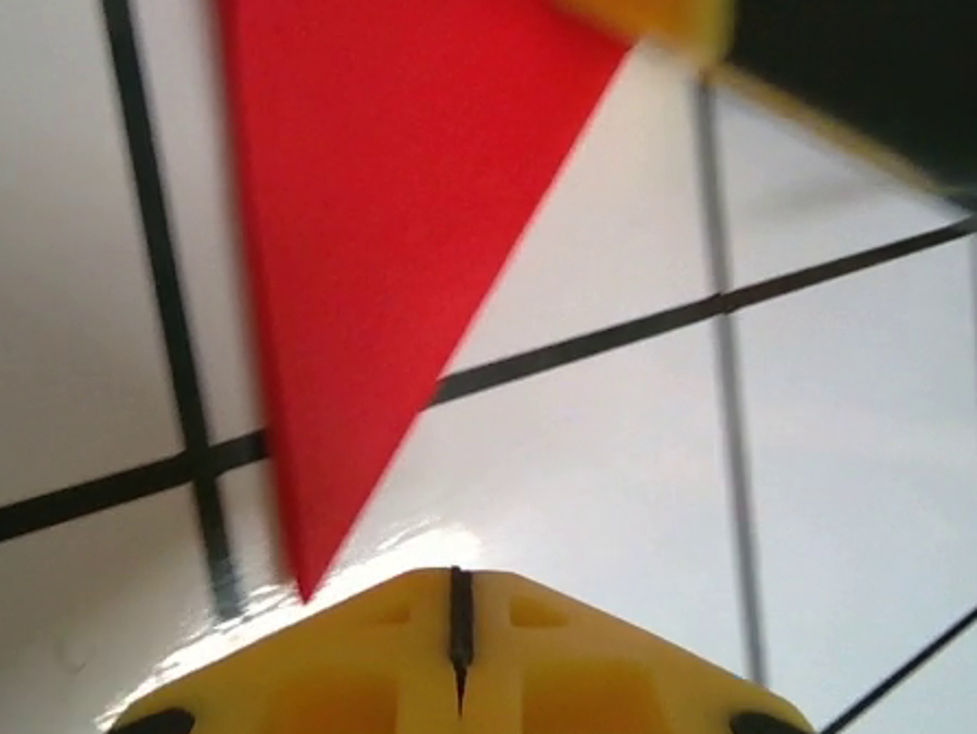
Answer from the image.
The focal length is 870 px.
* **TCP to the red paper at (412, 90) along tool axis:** 2.1 in
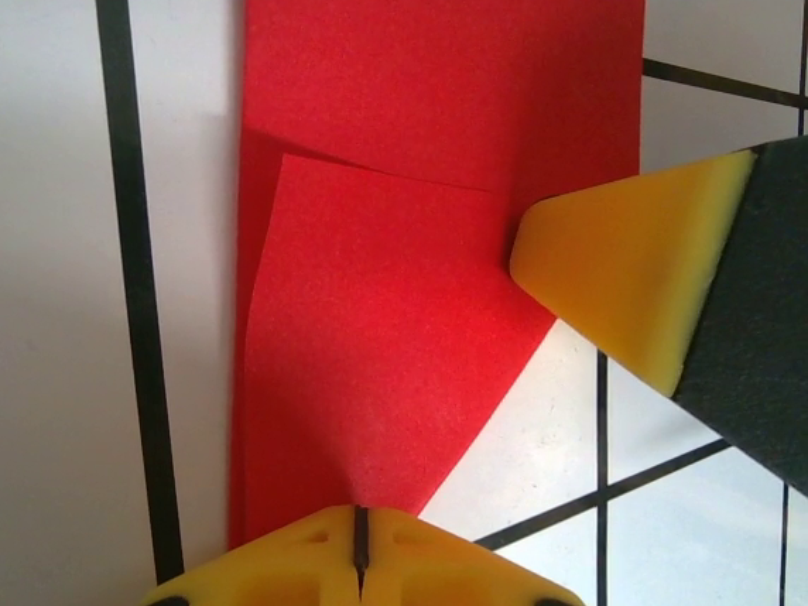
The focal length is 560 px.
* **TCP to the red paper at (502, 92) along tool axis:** 1.8 in
